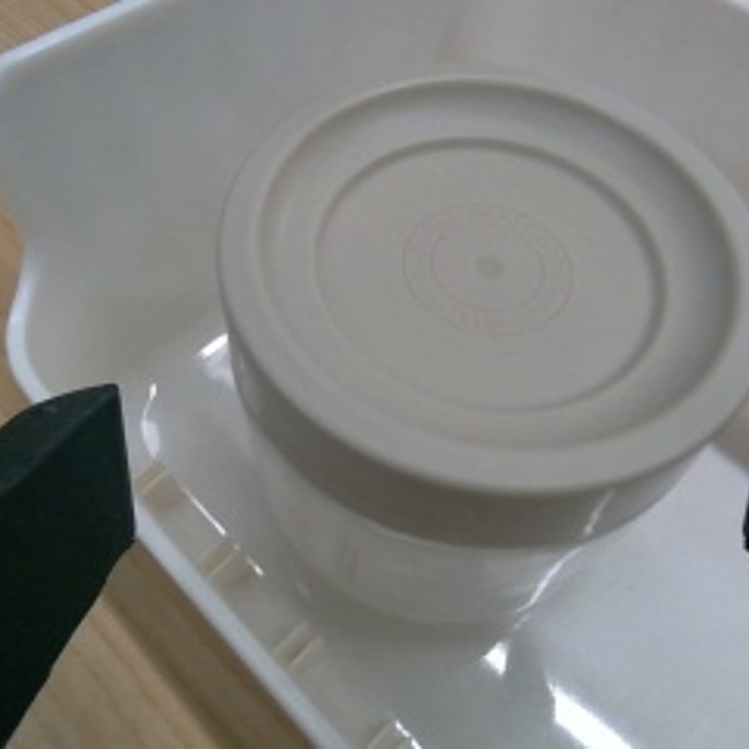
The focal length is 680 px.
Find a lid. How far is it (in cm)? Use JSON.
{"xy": [500, 291], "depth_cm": 10.0}
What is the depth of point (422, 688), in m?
0.15
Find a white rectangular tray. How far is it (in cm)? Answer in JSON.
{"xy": [672, 656], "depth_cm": 15.2}
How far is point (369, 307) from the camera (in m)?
0.10
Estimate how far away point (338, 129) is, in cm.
11.1
